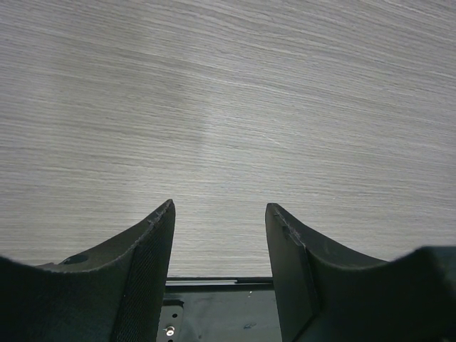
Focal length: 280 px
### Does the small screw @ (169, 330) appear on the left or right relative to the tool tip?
Left.

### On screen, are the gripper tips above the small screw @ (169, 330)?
Yes.

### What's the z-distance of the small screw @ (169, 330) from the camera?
Approx. 33.8 centimetres.

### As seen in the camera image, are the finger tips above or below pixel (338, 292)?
Above.

